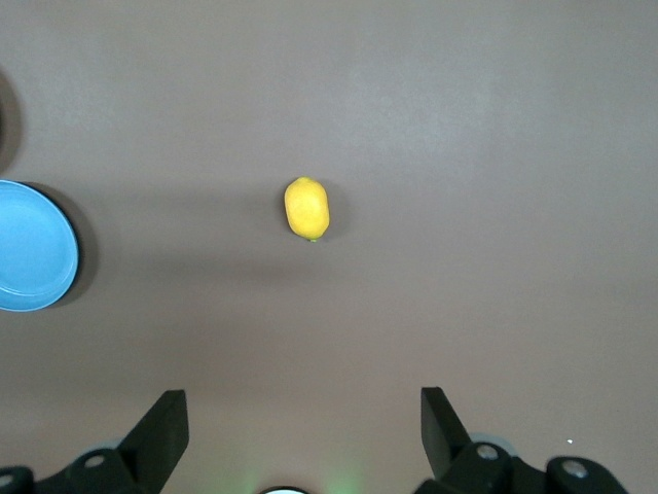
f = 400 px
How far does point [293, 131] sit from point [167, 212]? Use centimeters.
22.3
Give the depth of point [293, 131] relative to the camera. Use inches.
22.0
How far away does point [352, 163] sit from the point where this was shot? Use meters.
0.566
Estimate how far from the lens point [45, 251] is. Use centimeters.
59.9
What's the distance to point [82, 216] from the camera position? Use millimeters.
592
